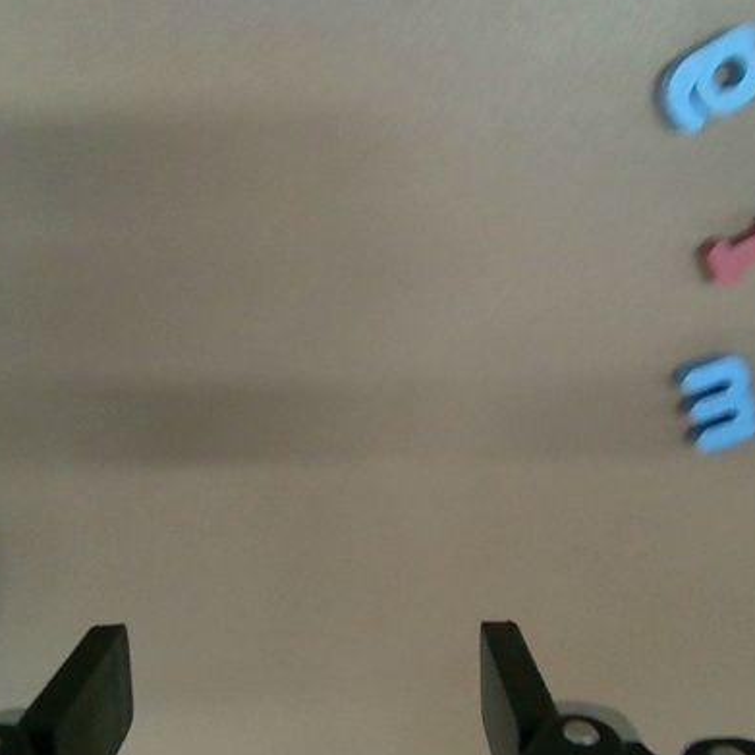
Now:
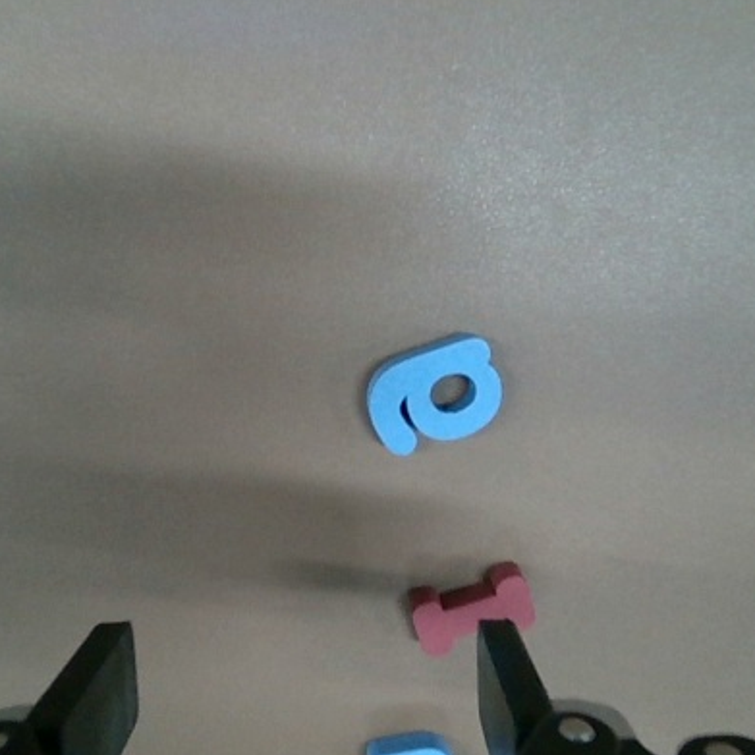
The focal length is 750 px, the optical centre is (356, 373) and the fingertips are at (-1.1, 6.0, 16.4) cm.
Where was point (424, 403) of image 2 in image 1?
[709, 85]
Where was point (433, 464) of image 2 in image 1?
[716, 135]
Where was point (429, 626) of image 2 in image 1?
[719, 265]
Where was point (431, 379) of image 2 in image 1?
[713, 64]
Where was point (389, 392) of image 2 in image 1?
[681, 84]
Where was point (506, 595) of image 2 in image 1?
out of view
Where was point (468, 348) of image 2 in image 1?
[741, 31]
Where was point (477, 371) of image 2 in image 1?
[749, 49]
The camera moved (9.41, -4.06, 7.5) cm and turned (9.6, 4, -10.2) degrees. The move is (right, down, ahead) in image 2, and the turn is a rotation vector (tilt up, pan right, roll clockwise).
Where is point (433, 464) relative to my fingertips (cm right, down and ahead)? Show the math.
In image 1: (716, 135)
Lens distortion: small
Corrected for the turn = (716, 135) rotated by (-9.6, -4, 10.2) degrees = (667, 330)
Shift in x = 667 - 433 = 234 px
Pixels from centre = 667 - 356 = 311 px
Depth = (focal length × move right - pixels from centre × move ahead) / shift = (750 × 9.41 - 311 × 7.5) / 234 = (7057.5 - 2332.5) / 234 = 4725 / 234 = 20.2 cm
Right of the camera = (x - centre x) × depth / focal length = (433 - 356) × 20.2 / 750 = 2.1 cm
Down from the camera = (y - centre y) × depth / focal length = (464 - 373) × 20.2 / 750 = 2.5 cm
From the fingertips = (right, down, depth) - fingertips = (2.1, 2.5, 20.2) - (-1.1, 6.0, 16.4) = (3.2, -3.5, 3.8) cm
Would the fingertips close on that exact spot? no
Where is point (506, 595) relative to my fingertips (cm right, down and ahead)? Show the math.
In image 1: out of view, so can't triangulate
Depth by eye ≈ 19.7 cm
Right of the camera = (x - centre x) × depth / focal length = (506 - 356) × 19.7 / 750 = 3.9 cm
Down from the camera = (y - centre y) × depth / focal length = (595 - 373) × 19.7 / 750 = 5.8 cm
From the fingertips = (right, down, depth) - fingertips = (3.9, 5.8, 19.7) - (-1.1, 6.0, 16.4) = (5.0, -0.2, 3.3) cm
Would the fingertips close on that exact spot? no
